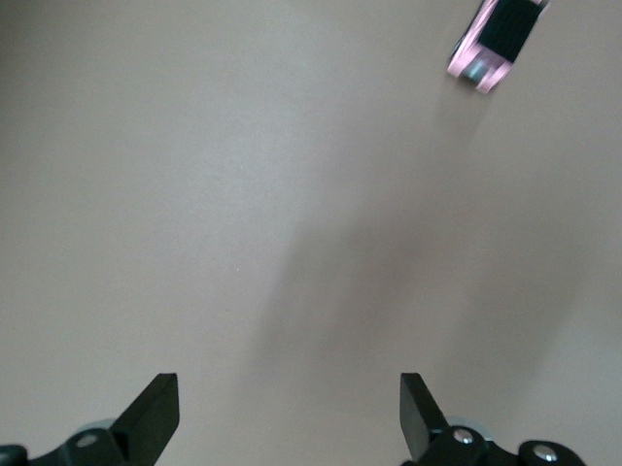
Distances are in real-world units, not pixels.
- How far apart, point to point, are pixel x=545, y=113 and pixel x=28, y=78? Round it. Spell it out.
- Fifty-four centimetres.
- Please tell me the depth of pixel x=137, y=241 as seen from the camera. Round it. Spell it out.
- Forty centimetres.
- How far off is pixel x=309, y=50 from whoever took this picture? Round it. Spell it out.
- Thirty-eight centimetres.
